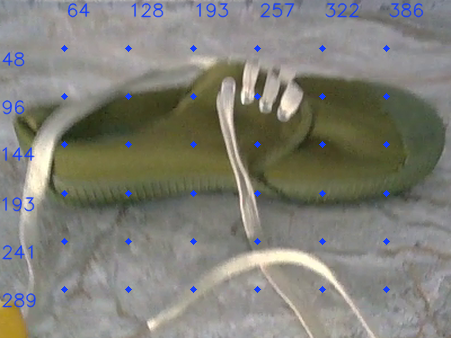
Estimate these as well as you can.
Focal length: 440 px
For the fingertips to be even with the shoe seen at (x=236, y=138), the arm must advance 0.156 m.
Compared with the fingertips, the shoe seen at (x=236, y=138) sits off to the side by 0.001 m left.
